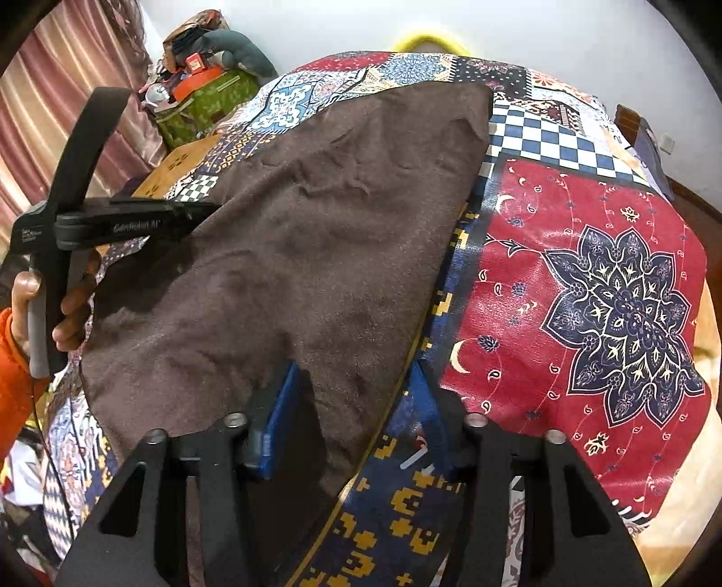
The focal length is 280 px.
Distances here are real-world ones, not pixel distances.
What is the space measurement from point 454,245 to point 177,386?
0.504 feet

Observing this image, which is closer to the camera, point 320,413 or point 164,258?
point 320,413

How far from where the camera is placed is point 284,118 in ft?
1.507

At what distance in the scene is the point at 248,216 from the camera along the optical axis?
179mm

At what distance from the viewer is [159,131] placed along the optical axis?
48.61 inches

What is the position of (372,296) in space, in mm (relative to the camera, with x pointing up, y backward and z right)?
(1, -130, 10)

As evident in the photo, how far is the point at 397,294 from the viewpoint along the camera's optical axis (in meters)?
0.127

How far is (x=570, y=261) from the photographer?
10.9 centimetres

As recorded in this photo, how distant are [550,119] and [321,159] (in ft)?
1.115

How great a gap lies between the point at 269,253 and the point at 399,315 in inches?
3.49

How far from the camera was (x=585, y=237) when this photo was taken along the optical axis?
0.366 ft

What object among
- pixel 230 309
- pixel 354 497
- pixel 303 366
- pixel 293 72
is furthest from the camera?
pixel 293 72

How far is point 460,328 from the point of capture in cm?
11.8

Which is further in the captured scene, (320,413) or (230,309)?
(230,309)

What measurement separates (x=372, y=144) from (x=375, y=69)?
0.442 metres

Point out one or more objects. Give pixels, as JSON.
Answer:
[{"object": "patchwork bedspread", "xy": [608, 280]}]

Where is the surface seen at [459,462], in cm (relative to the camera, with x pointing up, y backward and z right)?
(-4.3, -6.1, 2.9)

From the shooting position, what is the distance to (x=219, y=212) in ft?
0.580
